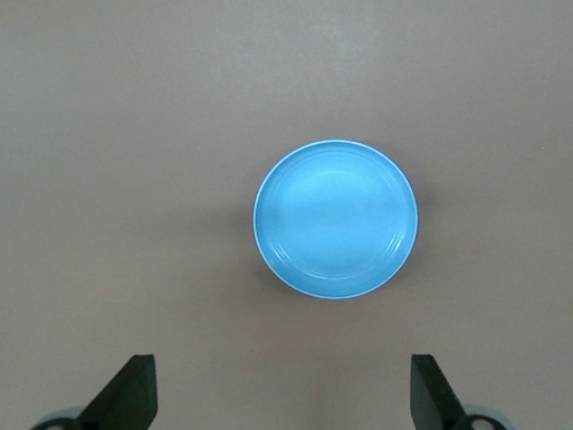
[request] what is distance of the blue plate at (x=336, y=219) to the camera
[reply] about 53.5 cm
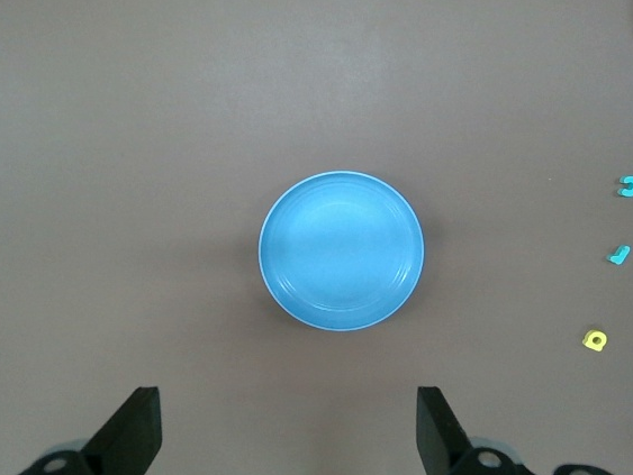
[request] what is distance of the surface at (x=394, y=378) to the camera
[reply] about 58.2 cm
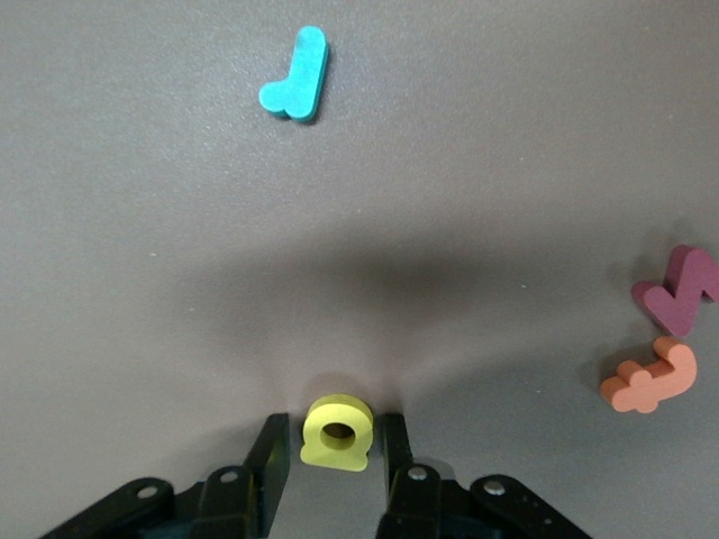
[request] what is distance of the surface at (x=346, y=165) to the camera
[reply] about 13.5 cm
